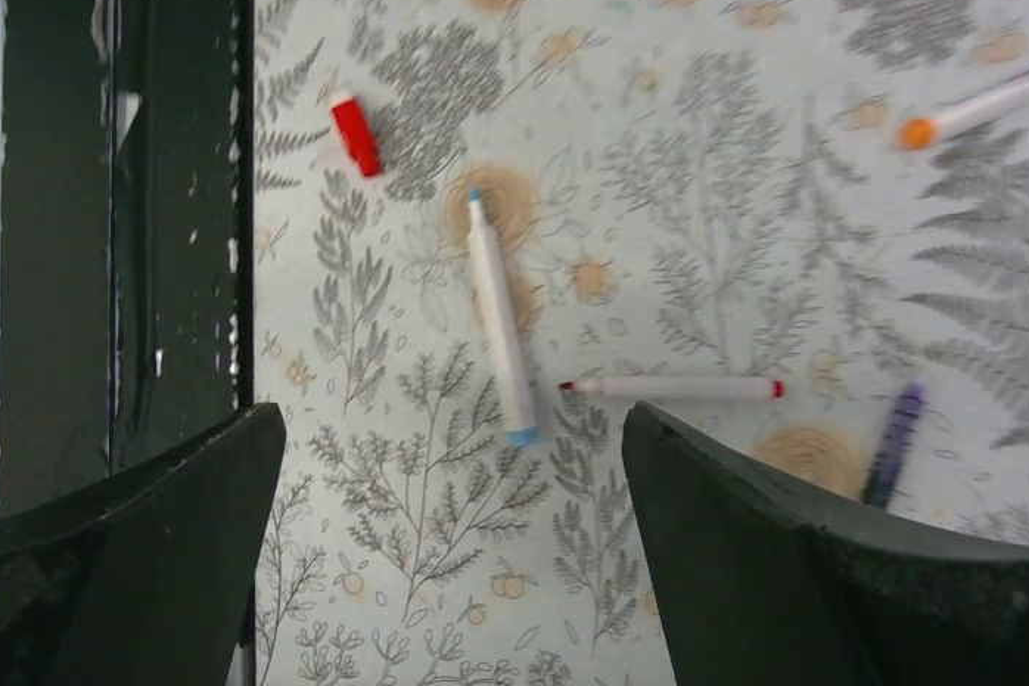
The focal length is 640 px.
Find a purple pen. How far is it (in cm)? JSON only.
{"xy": [895, 443], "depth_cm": 25.0}
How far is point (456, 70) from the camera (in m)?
0.287
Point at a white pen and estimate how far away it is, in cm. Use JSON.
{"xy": [500, 317], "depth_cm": 26.8}
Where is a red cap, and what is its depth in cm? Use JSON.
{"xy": [356, 134], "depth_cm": 27.8}
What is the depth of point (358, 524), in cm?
27.9
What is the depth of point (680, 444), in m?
0.112
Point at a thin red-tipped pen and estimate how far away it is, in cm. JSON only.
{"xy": [672, 387], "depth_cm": 26.1}
